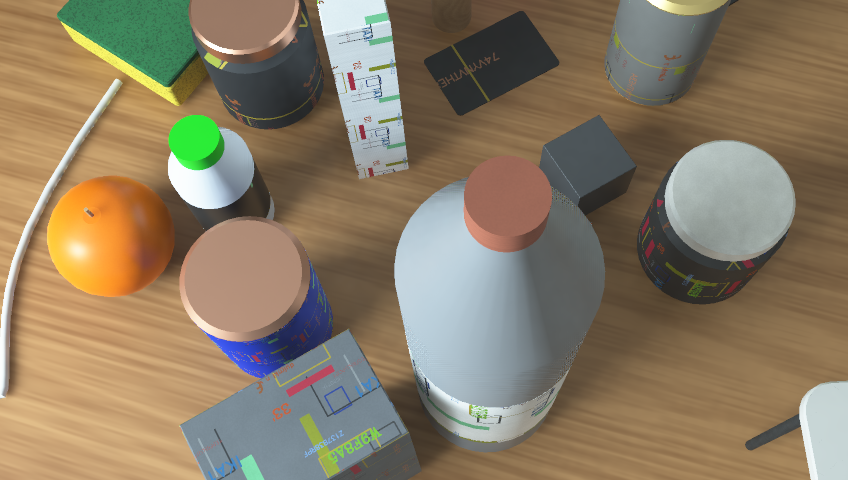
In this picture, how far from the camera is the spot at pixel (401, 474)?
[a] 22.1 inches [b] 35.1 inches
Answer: a
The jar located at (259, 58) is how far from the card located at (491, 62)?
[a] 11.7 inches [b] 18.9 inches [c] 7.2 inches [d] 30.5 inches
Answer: c
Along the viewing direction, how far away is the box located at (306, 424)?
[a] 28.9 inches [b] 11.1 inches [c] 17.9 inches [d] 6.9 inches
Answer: c
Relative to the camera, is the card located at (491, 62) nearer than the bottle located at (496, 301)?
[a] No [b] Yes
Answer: a
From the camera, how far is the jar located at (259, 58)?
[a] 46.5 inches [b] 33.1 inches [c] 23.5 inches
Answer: c
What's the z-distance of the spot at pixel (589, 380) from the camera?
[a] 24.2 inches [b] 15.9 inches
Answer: a
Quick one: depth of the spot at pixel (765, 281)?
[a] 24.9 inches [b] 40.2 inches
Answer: a
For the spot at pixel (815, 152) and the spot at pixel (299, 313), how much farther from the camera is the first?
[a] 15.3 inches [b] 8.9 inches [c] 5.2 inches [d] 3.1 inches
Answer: c
